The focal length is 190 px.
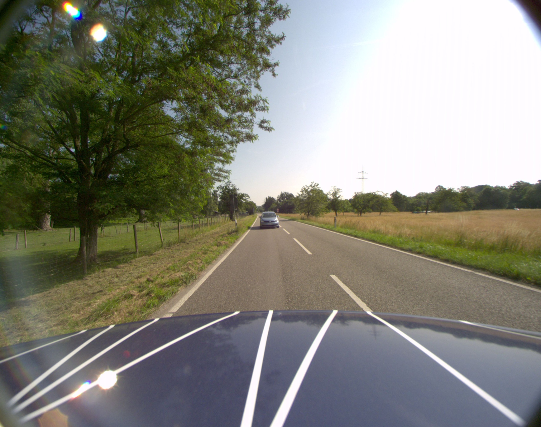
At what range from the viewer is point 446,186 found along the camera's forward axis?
3029 inches

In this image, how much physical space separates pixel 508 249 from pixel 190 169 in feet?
32.8

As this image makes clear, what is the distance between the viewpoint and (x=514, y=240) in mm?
5716

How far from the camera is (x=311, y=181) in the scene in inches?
1302

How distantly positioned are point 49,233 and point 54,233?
2.12 ft

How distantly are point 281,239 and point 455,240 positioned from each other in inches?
294

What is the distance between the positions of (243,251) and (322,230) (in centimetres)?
812

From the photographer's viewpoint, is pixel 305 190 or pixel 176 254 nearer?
pixel 176 254

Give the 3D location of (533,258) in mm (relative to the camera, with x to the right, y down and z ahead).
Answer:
(6859, 1119, 4979)

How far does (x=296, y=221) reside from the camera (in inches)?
975

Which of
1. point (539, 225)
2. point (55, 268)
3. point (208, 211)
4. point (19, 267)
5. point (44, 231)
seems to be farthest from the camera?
point (208, 211)

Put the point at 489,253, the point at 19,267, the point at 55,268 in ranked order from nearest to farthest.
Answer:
the point at 489,253 < the point at 55,268 < the point at 19,267

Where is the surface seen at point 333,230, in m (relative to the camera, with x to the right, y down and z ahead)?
(4.47, 1.06, 13.81)

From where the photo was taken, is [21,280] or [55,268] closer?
[21,280]

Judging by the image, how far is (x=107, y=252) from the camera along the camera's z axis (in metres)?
12.8

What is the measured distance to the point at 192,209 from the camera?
10.7 m

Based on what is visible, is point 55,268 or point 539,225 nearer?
point 55,268

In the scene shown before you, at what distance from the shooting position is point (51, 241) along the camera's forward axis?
21864 millimetres

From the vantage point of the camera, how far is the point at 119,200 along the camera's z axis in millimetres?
7092

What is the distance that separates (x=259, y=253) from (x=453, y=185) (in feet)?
337

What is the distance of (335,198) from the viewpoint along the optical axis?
46609mm

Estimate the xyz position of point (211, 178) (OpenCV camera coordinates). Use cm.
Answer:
(-302, -185, 953)

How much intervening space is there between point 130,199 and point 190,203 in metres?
3.99
